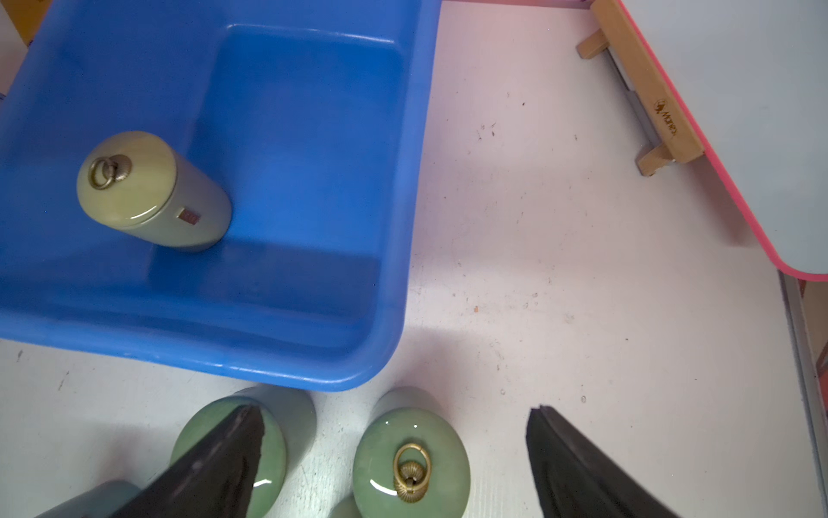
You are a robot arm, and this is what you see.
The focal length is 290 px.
Should the end effector go left or right so it's aligned with the blue basket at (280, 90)? -> Left
The blue basket is how far from the camera? -> 359 mm
